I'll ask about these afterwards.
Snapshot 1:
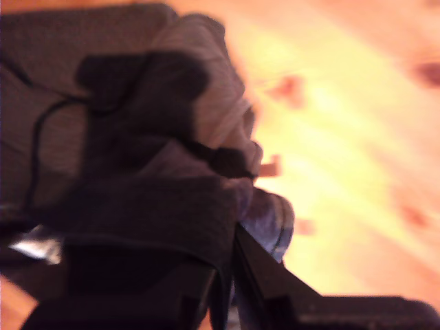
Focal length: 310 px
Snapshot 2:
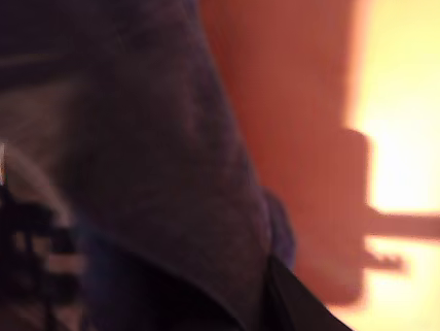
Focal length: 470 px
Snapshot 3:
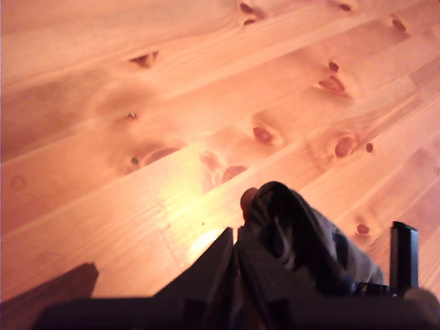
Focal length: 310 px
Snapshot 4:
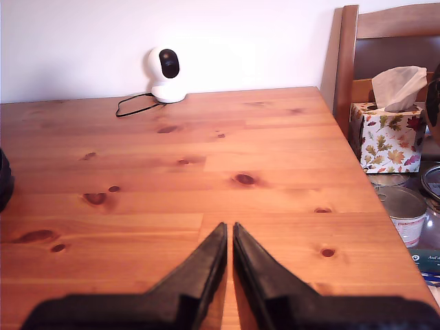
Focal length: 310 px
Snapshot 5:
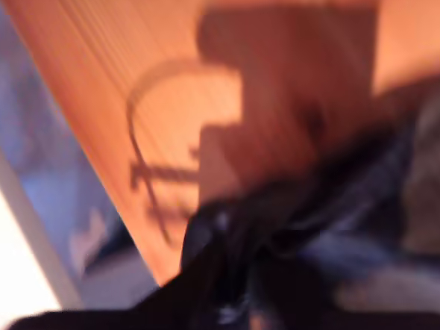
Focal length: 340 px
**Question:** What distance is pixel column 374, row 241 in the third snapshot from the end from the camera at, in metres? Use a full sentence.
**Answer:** The distance between the lens and pixel column 374, row 241 in the third snapshot from the end is 0.356 metres.

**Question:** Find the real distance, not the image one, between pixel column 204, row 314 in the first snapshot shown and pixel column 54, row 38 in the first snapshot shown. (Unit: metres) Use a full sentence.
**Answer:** The vector from pixel column 204, row 314 in the first snapshot shown to pixel column 54, row 38 in the first snapshot shown has a length of 0.270 metres.

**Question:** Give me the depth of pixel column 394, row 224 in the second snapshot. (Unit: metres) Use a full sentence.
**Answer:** The distance between the camera and pixel column 394, row 224 in the second snapshot comes out to 0.163 metres.

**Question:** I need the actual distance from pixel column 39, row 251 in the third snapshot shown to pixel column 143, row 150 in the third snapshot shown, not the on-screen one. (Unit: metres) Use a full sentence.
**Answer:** The Euclidean distance from pixel column 39, row 251 in the third snapshot shown to pixel column 143, row 150 in the third snapshot shown measures 0.108 metres.

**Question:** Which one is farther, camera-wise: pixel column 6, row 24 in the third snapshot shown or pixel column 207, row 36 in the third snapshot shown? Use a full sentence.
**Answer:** Of pixel column 6, row 24 in the third snapshot shown and pixel column 207, row 36 in the third snapshot shown, the more distant from the viewpoint is pixel column 207, row 36 in the third snapshot shown.

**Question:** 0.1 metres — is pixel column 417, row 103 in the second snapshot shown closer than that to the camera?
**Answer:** No.

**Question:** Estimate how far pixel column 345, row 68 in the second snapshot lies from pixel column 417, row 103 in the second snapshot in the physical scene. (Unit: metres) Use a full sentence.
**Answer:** A string stretched from pixel column 417, row 103 in the second snapshot to pixel column 345, row 68 in the second snapshot would measure 0.027 metres.

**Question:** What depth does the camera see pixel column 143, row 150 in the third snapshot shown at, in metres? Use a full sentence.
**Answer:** From where the picture was taken, pixel column 143, row 150 in the third snapshot shown is about 0.272 metres away.

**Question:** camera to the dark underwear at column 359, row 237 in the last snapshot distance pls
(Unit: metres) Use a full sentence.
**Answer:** The dark underwear at column 359, row 237 in the last snapshot appears at a camera distance of 0.180 metres.

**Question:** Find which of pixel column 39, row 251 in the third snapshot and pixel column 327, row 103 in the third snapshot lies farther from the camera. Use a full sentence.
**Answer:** Ranking pixel column 39, row 251 in the third snapshot and pixel column 327, row 103 in the third snapshot by depth, the farther comes out as pixel column 327, row 103 in the third snapshot.

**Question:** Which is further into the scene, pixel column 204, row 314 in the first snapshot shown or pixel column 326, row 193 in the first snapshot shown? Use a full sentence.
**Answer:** Comparing pixel column 204, row 314 in the first snapshot shown with pixel column 326, row 193 in the first snapshot shown, the object at greater depth is pixel column 326, row 193 in the first snapshot shown.

